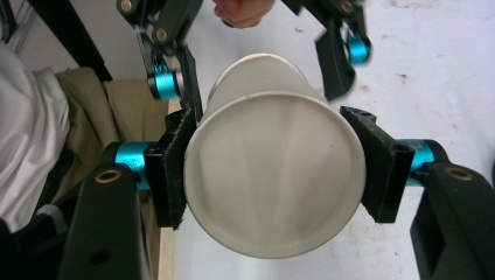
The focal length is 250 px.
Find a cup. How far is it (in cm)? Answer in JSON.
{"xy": [274, 175], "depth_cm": 8.2}
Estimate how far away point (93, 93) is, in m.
0.38
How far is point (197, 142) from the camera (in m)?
0.08
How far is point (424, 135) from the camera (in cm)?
26.4
